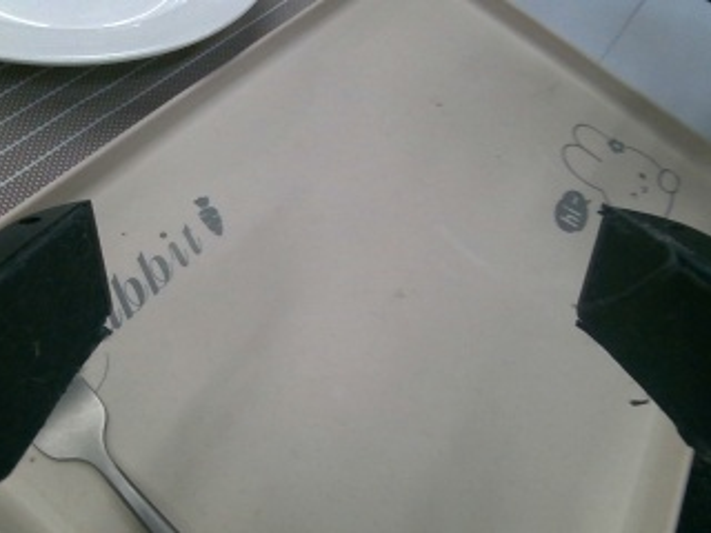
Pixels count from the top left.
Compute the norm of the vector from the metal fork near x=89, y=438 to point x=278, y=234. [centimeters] 10.5 centimetres
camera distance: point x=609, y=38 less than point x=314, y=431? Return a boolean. false
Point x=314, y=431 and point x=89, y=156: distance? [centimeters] 13.9 centimetres
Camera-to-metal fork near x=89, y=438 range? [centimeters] 15.1 centimetres
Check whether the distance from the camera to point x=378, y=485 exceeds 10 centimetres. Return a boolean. true
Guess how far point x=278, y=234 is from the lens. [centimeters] 20.7 centimetres
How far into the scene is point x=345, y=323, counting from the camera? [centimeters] 20.0 centimetres
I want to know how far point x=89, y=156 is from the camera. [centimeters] 18.3 centimetres
